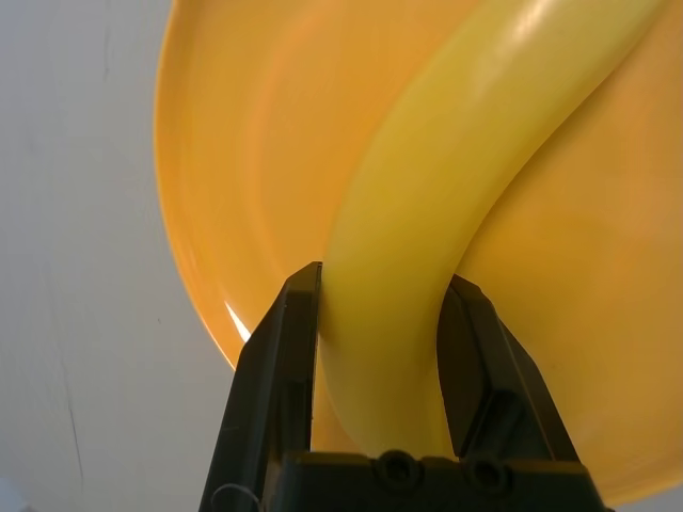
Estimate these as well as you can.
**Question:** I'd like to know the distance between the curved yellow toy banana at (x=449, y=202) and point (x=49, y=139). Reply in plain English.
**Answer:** They're about 235 mm apart.

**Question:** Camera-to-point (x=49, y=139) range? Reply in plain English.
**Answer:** 231 mm from the camera.

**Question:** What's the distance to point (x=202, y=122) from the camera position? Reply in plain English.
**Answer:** Depth: 157 mm.

